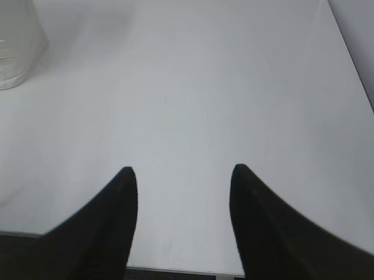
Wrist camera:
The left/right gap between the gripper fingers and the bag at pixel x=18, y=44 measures 22cm left.
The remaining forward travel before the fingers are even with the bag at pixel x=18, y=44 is 30cm.
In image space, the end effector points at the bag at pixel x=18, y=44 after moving up.
